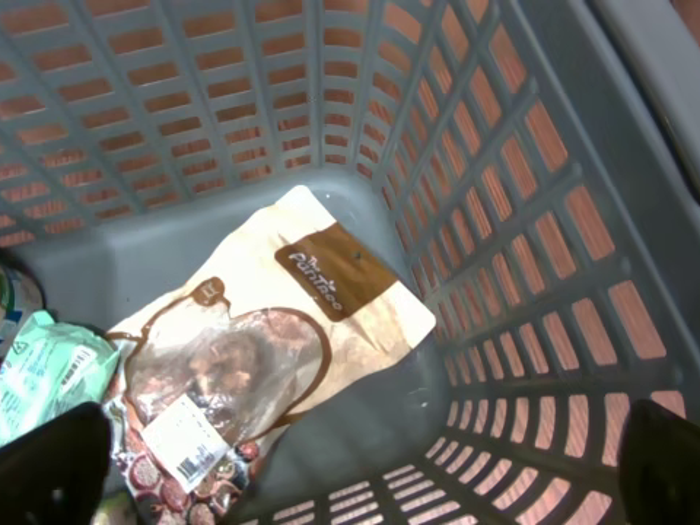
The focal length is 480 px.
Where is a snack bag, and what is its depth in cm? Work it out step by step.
Location: (292, 318)
Edge pixels: (118, 464), (365, 249)
Apparent size = √((365 − 118)² + (464 − 249)²) = 327 px
Real size ≈ 21.2 cm
Depth = focal length × real size ÷ apparent size = 480 × 21.2 ÷ 327 = 31.1 cm
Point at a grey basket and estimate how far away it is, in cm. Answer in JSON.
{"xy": [512, 136], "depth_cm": 17.9}
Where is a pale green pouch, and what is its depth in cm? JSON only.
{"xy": [61, 359], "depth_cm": 29.9}
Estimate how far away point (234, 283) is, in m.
0.33
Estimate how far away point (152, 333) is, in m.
0.32
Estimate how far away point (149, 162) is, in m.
0.30
